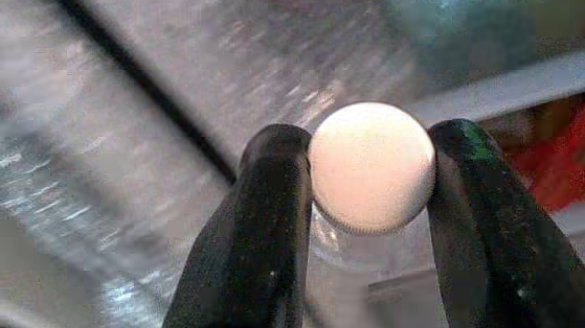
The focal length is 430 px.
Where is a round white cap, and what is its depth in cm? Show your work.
Position in the image: (372, 170)
Opposite edges: (372, 102), (372, 233)
Size in pixels = 233 − 102 = 131 px
Physical size ≈ 2.9 cm
Distance from the camera = focal length × physical size ÷ size in pixels = 430 × 2.9 ÷ 131 = 9.5 cm
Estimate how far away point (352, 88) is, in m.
0.245
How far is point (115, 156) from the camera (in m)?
0.166
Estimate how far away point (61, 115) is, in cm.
15.0
